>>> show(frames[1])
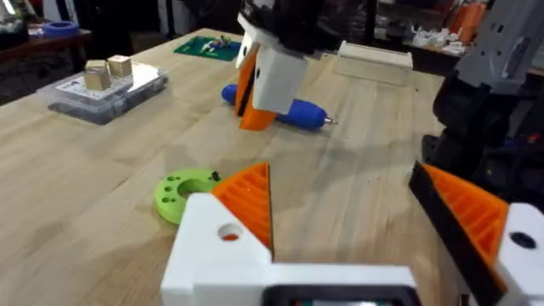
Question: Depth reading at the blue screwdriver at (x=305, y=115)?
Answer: Approximately 54.6 centimetres.

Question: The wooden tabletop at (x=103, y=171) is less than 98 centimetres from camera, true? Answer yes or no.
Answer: Yes

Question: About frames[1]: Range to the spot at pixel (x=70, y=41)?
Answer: Looks like 142.6 centimetres.

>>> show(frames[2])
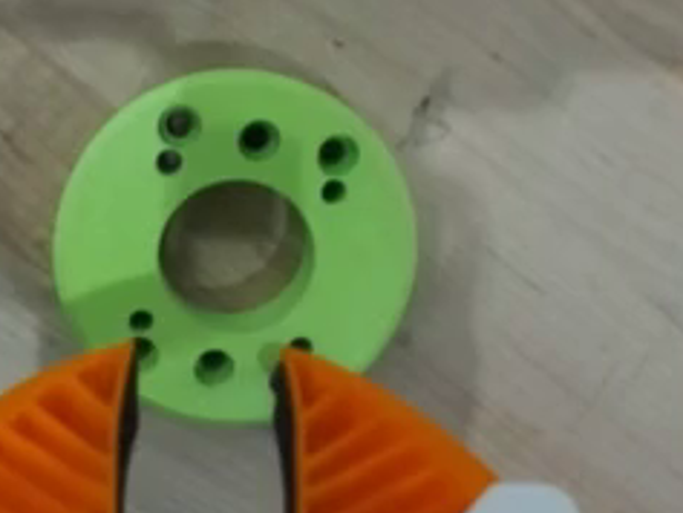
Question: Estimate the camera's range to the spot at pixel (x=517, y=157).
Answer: 28.0 centimetres or so.

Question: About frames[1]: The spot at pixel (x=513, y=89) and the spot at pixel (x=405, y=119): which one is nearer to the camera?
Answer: I'd say the spot at pixel (x=513, y=89).

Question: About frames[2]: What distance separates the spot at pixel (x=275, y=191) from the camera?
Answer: Around 27.0 centimetres.

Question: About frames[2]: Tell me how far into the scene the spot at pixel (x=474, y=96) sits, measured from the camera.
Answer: Maybe 27.4 centimetres.

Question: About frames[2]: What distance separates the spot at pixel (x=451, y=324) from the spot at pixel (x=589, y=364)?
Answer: Roughly 4.0 centimetres in a straight line.

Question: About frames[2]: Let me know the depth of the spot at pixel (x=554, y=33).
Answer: I'd say 27.4 centimetres.

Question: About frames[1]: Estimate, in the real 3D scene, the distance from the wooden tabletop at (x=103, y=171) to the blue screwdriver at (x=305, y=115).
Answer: About 32.9 centimetres.

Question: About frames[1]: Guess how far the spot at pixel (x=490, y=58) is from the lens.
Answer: Approximately 35.6 centimetres.

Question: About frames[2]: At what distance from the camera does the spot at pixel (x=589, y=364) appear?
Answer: The depth is 29.6 centimetres.

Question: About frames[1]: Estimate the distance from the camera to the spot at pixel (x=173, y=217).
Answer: Looks like 34.7 centimetres.

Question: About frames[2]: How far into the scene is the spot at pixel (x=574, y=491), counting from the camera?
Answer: The depth is 30.4 centimetres.

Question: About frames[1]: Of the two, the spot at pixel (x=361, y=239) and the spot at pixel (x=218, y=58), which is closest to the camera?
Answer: The spot at pixel (x=361, y=239) is the nearer one.

